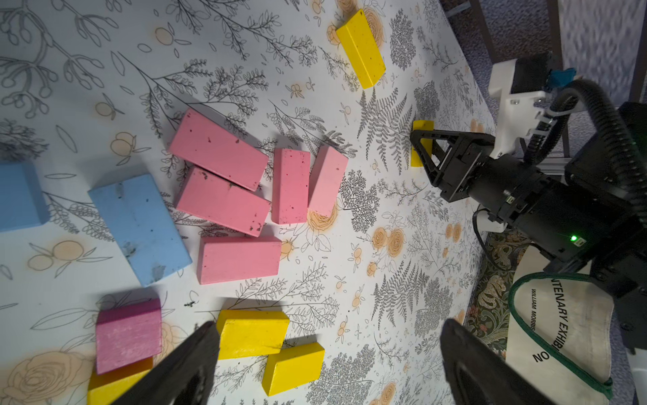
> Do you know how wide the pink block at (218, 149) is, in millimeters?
That'd be about 28 mm.
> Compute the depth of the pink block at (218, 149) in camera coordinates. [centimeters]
It's about 15.5 cm away.
